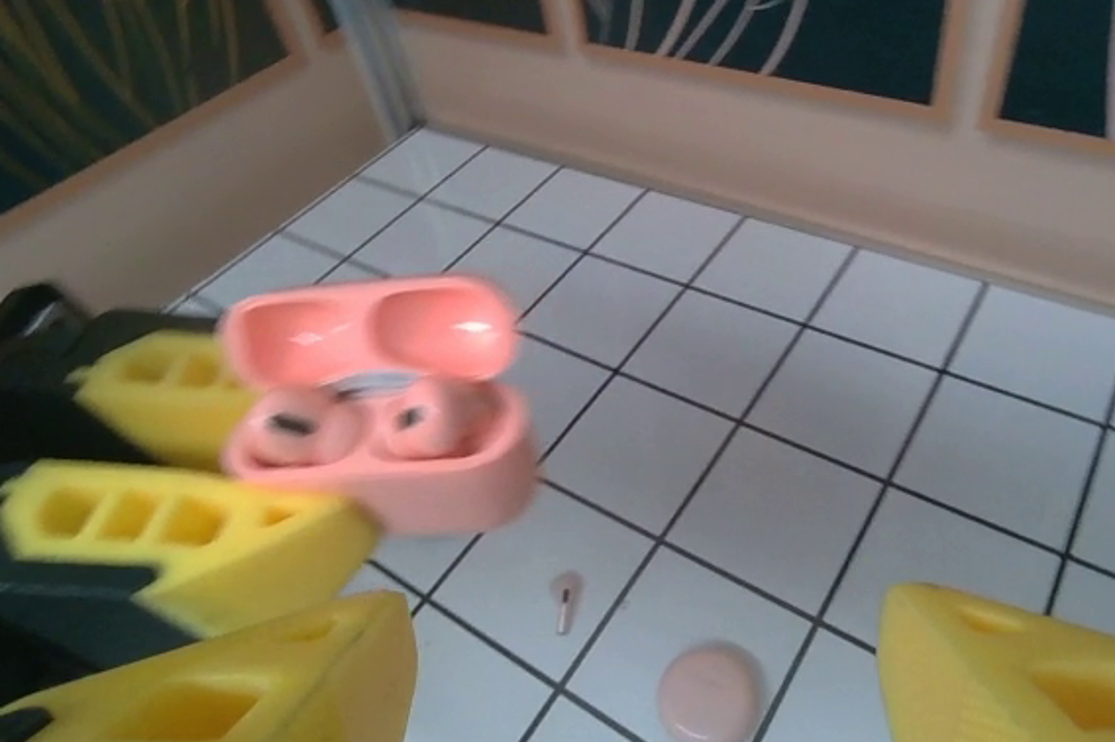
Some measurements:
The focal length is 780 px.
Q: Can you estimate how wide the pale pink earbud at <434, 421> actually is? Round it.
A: Roughly 2cm.
